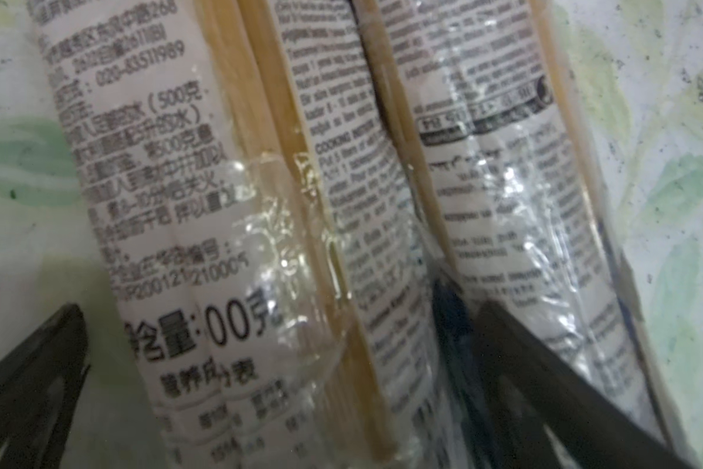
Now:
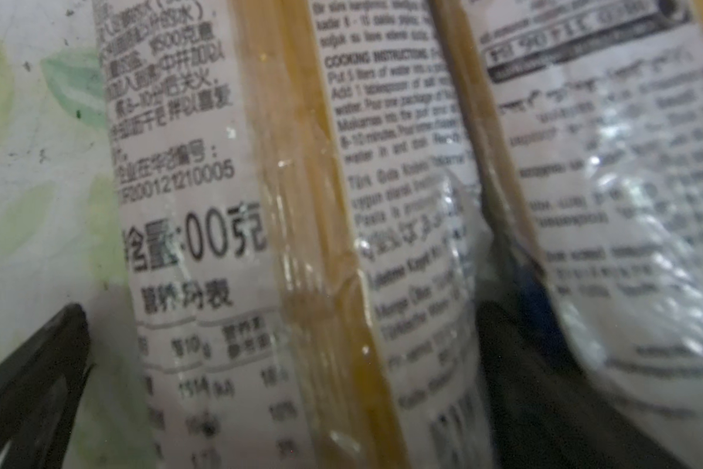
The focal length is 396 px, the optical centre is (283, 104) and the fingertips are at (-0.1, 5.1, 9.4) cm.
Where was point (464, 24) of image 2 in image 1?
[400, 95]
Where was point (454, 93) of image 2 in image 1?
[394, 148]
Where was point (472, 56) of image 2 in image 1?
[407, 121]
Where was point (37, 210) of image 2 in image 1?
out of view
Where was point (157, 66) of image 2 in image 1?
[155, 169]
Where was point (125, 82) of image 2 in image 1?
[117, 183]
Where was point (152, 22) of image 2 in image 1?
[147, 127]
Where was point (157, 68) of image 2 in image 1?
[155, 170]
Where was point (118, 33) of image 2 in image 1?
[102, 134]
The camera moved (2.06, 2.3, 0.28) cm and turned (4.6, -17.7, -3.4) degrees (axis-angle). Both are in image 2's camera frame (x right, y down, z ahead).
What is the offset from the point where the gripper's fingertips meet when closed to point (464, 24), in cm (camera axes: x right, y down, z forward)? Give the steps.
In image 1: (400, 95)
Lens distortion: small
Corrected for the turn = (400, 95) rotated by (-4.6, 17.7, 3.4) degrees = (552, 140)
Shift in y = 140 - 24 = 116 px
Pixels from centre = 140 - 104 = 36 px
Depth = (focal length * move down - pixels from centre * move ahead) / shift = (396 * 2.3 - 36 * 0.28) / 116 = (910.8 - 10.08) / 116 = 900.72 / 116 = 7.8 cm
Right of the camera = (x - centre x) * depth / focal length = (464 - 283) * 7.8 / 396 = 3.6 cm
Down from the camera = (y - centre y) * depth / focal length = (24 - 104) * 7.8 / 396 = -1.6 cm
Offset = (right, down, depth) - fingertips = (3.6, -1.6, 7.8) - (-0.1, 5.1, 9.4) = (3.7, -6.7, -1.6) cm
If I closed now, would that point be between the fingertips? no
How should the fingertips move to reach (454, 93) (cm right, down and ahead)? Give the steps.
In image 1: (394, 148)
Lens distortion: small
Corrected for the turn = (394, 148) rotated by (-4.6, 17.7, 3.4) degrees = (542, 202)
Shift in y = 202 - 93 = 109 px
Pixels from centre = 202 - 104 = 98 px
Depth = (focal length * move down - pixels from centre * move ahead) / shift = (396 * 2.3 - 98 * 0.28) / 109 = (910.8 - 27.44) / 109 = 883.36 / 109 = 8.1 cm
Right of the camera = (x - centre x) * depth / focal length = (454 - 283) * 8.1 / 396 = 3.5 cm
Down from the camera = (y - centre y) * depth / focal length = (93 - 104) * 8.1 / 396 = -0.2 cm
Offset = (right, down, depth) - fingertips = (3.5, -0.2, 8.1) - (-0.1, 5.1, 9.4) = (3.6, -5.3, -1.3) cm
If I closed now, would that point be between the fingertips? no
